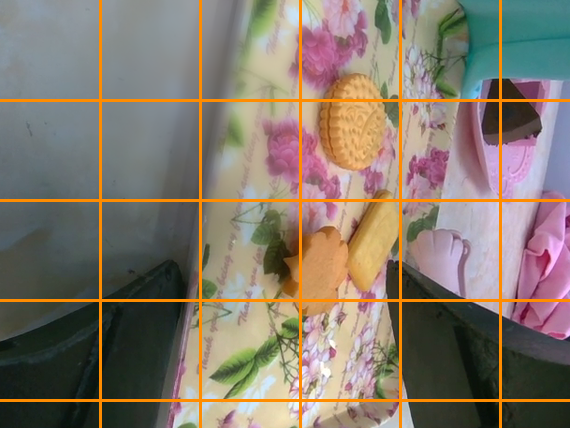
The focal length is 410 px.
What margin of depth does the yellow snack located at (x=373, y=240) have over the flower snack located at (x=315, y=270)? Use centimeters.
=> 4.8
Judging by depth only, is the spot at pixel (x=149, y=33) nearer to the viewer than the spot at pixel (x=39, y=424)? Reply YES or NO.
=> NO
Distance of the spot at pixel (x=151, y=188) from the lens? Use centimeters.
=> 14.1
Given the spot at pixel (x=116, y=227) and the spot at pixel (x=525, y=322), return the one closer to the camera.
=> spot at pixel (x=116, y=227)
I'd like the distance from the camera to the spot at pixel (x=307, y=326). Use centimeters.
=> 21.5
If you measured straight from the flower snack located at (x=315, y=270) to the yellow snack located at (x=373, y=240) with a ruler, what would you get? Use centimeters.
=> 6.2
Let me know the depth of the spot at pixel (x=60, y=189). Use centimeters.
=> 11.9
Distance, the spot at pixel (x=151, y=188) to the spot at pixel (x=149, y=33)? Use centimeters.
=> 5.2
